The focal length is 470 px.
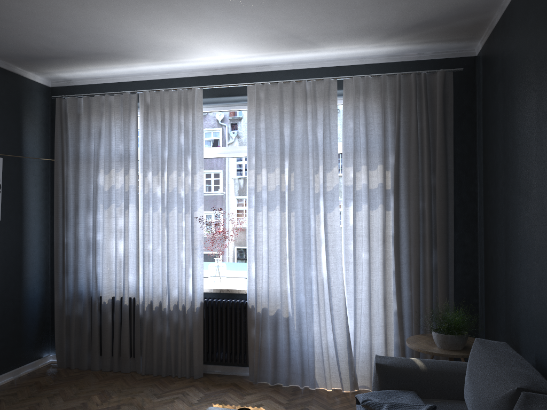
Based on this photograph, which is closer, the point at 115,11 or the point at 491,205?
the point at 115,11

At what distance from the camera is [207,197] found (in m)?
4.93

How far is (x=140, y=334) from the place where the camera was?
466 cm

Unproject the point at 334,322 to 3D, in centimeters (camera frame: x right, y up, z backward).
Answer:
(54, -96, -417)

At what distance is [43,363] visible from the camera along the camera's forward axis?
16.1 ft

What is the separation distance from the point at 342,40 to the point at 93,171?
275 centimetres

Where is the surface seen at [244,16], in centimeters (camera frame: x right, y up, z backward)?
(-21, 144, -347)

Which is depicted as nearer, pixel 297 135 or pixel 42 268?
pixel 297 135

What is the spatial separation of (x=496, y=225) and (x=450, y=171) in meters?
0.70

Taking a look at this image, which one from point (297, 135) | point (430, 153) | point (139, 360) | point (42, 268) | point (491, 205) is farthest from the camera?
point (42, 268)

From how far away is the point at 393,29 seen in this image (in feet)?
12.2

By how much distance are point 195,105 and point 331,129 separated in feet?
4.33

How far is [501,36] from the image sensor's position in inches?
132

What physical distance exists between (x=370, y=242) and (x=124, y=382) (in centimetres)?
262

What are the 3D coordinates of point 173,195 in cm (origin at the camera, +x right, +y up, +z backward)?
(-97, 16, -458)

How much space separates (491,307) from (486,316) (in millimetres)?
181

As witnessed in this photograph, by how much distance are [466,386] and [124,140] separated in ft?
12.0

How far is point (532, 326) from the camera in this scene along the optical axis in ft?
8.98

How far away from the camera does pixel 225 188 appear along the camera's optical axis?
16.0ft

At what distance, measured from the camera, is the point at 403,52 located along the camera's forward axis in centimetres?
424

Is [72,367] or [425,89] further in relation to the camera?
[72,367]

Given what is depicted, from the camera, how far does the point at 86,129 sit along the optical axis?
479cm

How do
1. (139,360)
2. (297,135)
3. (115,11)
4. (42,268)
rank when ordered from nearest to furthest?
1. (115,11)
2. (297,135)
3. (139,360)
4. (42,268)
